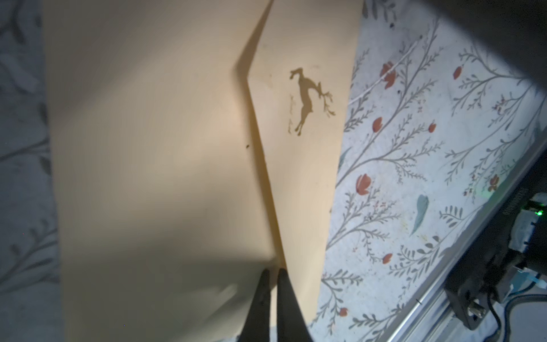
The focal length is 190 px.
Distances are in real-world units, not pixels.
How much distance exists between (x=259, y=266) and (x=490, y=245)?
204 mm

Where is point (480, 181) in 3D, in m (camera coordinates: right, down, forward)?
(0.168, 0.008, 0.155)

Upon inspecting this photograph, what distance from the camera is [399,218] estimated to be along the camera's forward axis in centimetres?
12.7

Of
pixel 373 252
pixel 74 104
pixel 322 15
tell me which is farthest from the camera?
pixel 373 252

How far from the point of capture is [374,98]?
4.05 inches

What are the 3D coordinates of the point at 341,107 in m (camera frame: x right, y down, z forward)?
(0.034, -0.030, 0.096)

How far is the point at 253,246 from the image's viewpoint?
0.090m

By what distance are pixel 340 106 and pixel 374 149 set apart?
0.033 meters

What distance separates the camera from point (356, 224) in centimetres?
11.4

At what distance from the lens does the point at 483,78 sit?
133 millimetres

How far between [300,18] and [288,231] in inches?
3.49

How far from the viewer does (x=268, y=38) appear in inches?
2.96

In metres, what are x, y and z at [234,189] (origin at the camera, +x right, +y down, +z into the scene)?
(-0.017, 0.007, 0.081)

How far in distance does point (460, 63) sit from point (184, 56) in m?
0.163

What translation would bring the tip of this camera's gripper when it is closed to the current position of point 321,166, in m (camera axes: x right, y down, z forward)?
(0.025, -0.053, 0.003)

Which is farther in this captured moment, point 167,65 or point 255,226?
point 255,226

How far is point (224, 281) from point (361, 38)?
0.415 feet

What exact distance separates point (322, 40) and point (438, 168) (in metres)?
0.117

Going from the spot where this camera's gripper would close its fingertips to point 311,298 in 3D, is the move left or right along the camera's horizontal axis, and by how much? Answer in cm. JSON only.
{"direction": "right", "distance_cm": 2.2}

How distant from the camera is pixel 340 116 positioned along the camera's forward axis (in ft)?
0.315

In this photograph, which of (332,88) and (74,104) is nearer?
(74,104)

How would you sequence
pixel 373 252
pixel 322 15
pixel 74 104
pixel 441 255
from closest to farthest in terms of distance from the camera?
1. pixel 74 104
2. pixel 322 15
3. pixel 373 252
4. pixel 441 255

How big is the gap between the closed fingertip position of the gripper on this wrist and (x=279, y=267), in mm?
7

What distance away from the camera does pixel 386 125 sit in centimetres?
10.9

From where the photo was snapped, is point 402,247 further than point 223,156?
Yes

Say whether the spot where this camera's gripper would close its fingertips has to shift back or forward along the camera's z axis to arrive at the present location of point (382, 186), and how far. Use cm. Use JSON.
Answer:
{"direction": "forward", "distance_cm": 2.2}

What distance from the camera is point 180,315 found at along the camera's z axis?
3.26 inches
